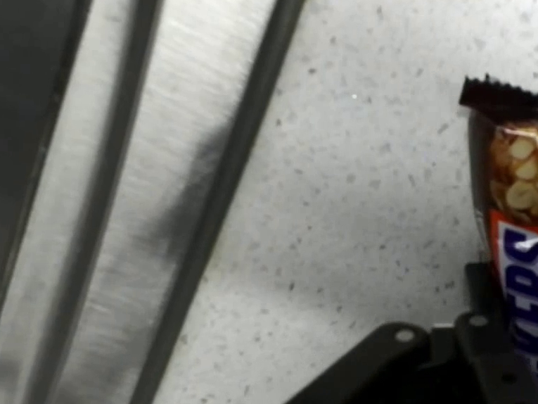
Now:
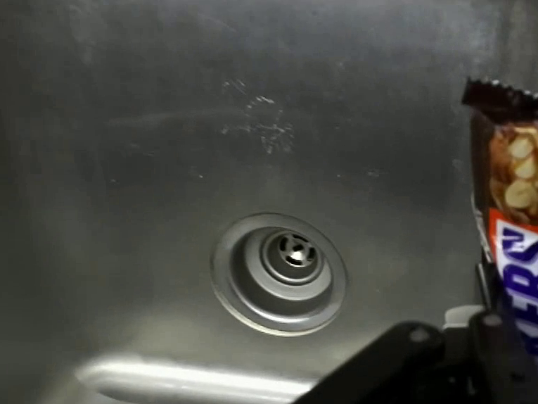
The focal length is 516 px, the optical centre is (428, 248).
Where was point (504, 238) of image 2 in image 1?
moved
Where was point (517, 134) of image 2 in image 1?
moved
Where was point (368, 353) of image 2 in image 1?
on the gripper
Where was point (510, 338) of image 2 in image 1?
on the gripper
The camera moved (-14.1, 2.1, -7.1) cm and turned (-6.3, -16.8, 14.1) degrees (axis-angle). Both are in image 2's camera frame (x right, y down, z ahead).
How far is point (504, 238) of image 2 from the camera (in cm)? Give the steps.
In image 1: it moved, so can't triangulate
Depth ≈ 14.8 cm
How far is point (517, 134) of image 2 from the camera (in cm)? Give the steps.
In image 1: it moved, so can't triangulate
Depth ≈ 13.6 cm
